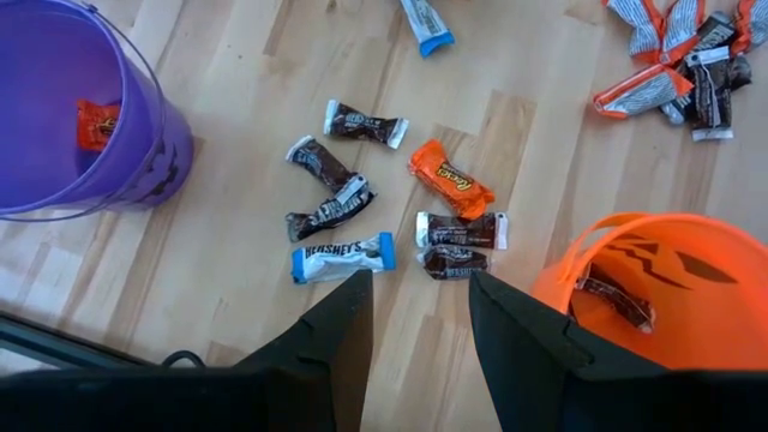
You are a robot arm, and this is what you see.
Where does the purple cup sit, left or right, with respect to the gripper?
Left.
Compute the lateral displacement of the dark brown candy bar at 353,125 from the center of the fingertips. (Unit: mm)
Left: 41 millimeters.
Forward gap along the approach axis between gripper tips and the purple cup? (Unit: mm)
About 241 millimeters.
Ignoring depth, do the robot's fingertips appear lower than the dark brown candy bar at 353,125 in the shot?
Yes.
